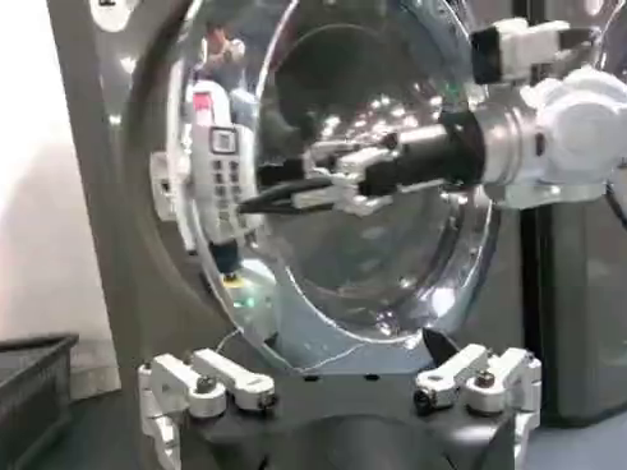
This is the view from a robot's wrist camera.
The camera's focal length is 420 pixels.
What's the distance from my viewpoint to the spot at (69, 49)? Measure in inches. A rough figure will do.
19in
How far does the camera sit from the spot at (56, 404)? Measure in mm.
1017mm
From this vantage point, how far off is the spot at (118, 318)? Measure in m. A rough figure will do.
0.55m
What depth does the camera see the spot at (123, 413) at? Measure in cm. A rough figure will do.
111cm
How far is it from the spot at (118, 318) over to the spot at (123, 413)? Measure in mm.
712mm
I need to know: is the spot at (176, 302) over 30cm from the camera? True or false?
true
